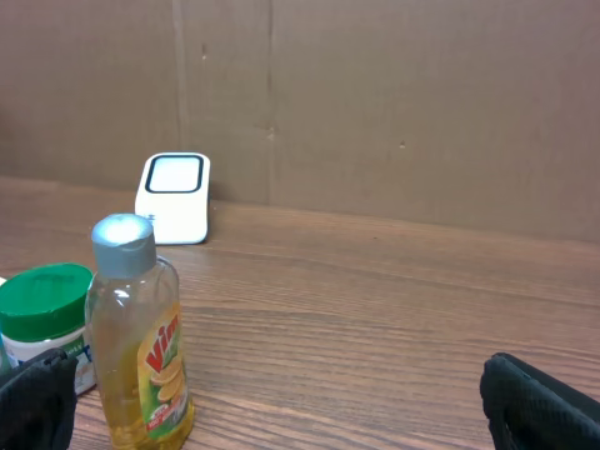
### Suppose the picture is mirrored left-to-right. Is the jar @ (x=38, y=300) then to the left or right of the bottle @ (x=133, y=331)?
A: left B: right
B

### Tapping the jar on its left side as the camera sees it: will that move the jar away from the bottle @ (x=133, y=331)?
A: yes B: no
B

